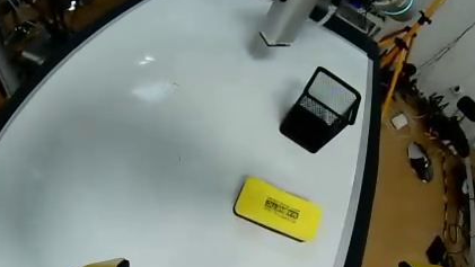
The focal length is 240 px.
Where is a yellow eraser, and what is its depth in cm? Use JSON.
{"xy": [276, 210], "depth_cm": 28.9}
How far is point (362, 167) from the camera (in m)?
0.40
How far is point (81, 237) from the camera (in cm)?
21.6
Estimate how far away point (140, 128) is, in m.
0.30
